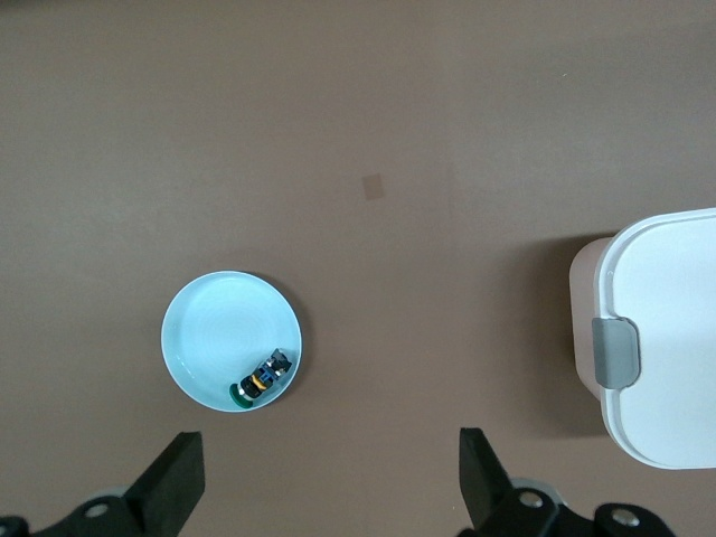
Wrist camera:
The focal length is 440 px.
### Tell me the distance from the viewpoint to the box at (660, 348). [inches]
about 15.1 in

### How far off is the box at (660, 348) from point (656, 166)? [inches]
about 9.9 in

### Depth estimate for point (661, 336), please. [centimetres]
about 38.3 cm

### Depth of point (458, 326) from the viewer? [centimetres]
about 55.1 cm

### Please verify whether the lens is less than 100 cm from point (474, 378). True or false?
true

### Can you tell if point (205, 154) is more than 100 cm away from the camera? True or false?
false

